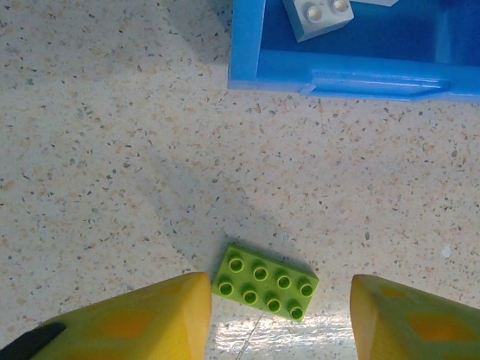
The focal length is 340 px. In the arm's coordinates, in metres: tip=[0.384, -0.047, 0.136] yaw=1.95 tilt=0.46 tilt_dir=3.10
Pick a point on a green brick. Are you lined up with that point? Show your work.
Green brick: pixel (251, 279)
Going straight down, the gripper lands at: (242, 212)
Error right in the image ≈ 0.006 m
Error up in the image ≈ -0.040 m
Image right, in the arm's axes = (cos(yaw), sin(yaw)) = (cos(1.95), sin(1.95)) = (-0.370, 0.929)
Image up, in the arm's axes = (-sin(yaw), cos(yaw)) = (-0.929, -0.370)
Move = error right * image right + error up * image up = 0.006 * (-0.370, 0.929) + (-0.040) * (-0.929, -0.370) = (0.035, 0.020) m
Goal = tip + move = (0.384, -0.047) + (0.035, 0.020) = (0.419, -0.027) m
Length of the move = sqrt(0.035^2 + 0.020^2) = 0.040 m
Lined up (within 0.02 m)? 0.040 >= 0.02, so no
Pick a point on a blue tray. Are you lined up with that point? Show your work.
Blue tray: pixel (466, 37)
Going straight down, the gripper lands at: (242, 212)
Error right in the image ≈ 0.124 m
Error up in the image ≈ 0.104 m
Image right, in the arm's axes = (cos(yaw), sin(yaw)) = (cos(1.95), sin(1.95)) = (-0.370, 0.929)
Image up, in the arm's axes = (-sin(yaw), cos(yaw)) = (-0.929, -0.370)
Move = error right * image right + error up * image up = 0.124 * (-0.370, 0.929) + 0.104 * (-0.929, -0.370) = (-0.142, 0.077) m
Goal = tip + move = (0.384, -0.047) + (-0.142, 0.077) = (0.242, 0.030) m
Length of the move = sqrt((-0.142)^2 + 0.077^2) = 0.162 m
Lined up (within 0.02 m)? 0.162 >= 0.02, so no
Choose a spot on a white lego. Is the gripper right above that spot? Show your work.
White lego: pixel (316, 3)
Going straight down, the gripper lands at: (242, 212)
Error right in the image ≈ 0.039 m
Error up in the image ≈ 0.123 m
Image right, in the arm's axes = (cos(yaw), sin(yaw)) = (cos(1.95), sin(1.95)) = (-0.370, 0.929)
Image up, in the arm's axes = (-sin(yaw), cos(yaw)) = (-0.929, -0.370)
Move = error right * image right + error up * image up = 0.039 * (-0.370, 0.929) + 0.123 * (-0.929, -0.370) = (-0.129, -0.009) m
Goal = tip + move = (0.384, -0.047) + (-0.129, -0.009) = (0.255, -0.056) m
Length of the move = sqrt((-0.129)^2 + (-0.009)^2) = 0.129 m
Lined up (within 0.02 m)? 0.129 >= 0.02, so no
